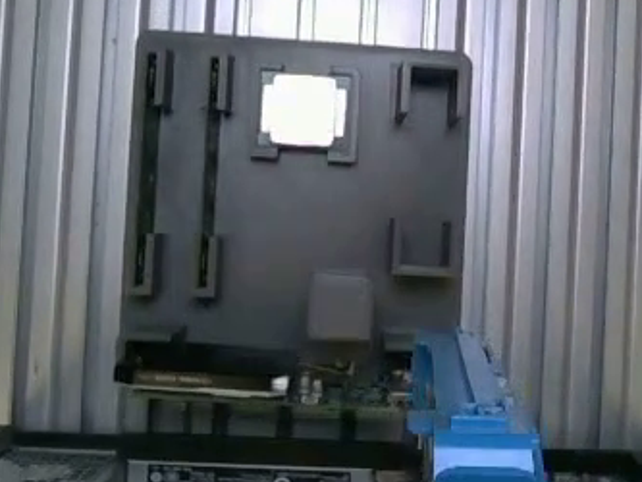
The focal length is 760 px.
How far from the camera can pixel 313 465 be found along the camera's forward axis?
1.520ft

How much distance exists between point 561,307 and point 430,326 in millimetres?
89

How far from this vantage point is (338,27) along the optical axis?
48.1 cm

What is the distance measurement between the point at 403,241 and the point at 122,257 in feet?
0.57

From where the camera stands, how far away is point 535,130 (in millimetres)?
478

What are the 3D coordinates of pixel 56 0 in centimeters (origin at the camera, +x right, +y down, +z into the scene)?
(-16.1, -14.8, 48.3)

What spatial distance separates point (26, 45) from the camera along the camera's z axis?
0.48 meters

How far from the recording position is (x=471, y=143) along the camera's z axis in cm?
47.9

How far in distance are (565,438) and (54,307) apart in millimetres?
330

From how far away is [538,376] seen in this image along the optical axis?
1.578 feet

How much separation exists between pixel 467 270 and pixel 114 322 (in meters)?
0.22

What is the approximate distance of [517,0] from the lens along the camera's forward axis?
1.573ft

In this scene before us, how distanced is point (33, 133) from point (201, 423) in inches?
8.10

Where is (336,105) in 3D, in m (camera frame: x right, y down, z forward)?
(0.010, -0.082, 0.459)

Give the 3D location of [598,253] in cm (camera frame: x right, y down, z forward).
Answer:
(18.2, 0.8, 48.1)

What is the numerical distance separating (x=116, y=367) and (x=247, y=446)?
102mm

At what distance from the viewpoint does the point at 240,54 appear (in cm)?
46.9

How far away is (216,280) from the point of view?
467 mm
